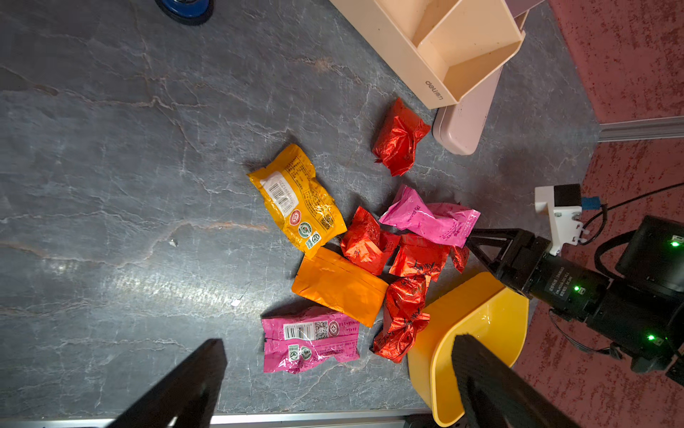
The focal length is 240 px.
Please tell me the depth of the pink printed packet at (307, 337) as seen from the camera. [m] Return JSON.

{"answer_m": 0.251}

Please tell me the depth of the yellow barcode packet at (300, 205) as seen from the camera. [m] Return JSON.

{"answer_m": 0.234}

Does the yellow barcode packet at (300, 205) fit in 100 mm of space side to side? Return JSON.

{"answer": true}

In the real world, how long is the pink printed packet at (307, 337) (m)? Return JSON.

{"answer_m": 0.108}

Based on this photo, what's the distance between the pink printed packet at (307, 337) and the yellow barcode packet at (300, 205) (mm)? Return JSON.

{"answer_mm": 130}

